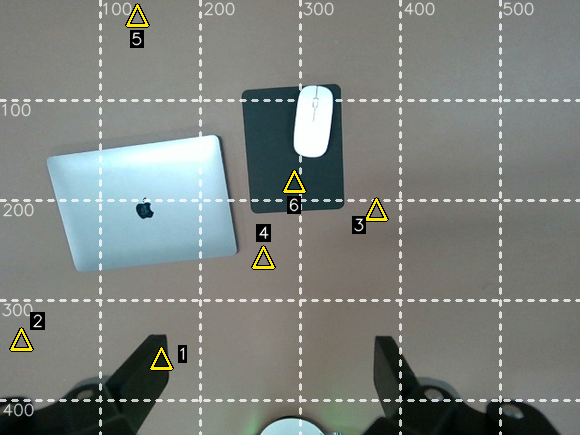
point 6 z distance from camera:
0.610 meters
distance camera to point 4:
0.642 meters
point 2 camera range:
0.682 meters
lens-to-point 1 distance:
0.145 meters
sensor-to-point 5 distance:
0.557 meters
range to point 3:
0.620 meters
